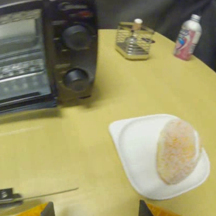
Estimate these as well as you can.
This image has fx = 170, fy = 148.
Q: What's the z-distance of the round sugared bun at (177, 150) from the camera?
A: Roughly 23.1 cm
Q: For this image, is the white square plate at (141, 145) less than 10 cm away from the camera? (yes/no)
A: No
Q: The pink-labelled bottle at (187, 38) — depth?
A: Roughly 44.2 cm
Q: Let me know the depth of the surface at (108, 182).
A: Roughly 19.9 cm
